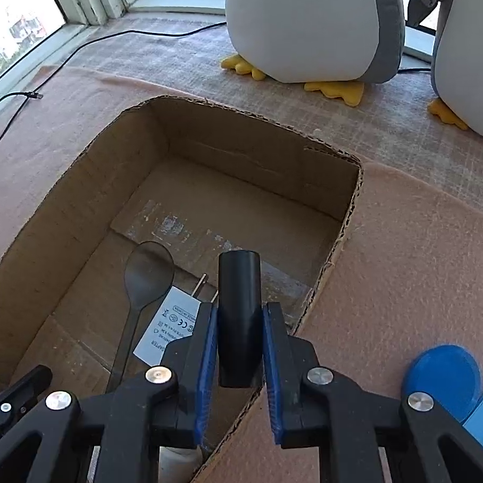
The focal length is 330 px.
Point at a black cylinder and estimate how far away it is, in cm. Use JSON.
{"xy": [238, 313], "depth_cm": 11.7}
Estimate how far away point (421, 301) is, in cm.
17.8
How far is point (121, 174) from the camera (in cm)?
23.1
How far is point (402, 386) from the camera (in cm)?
15.2
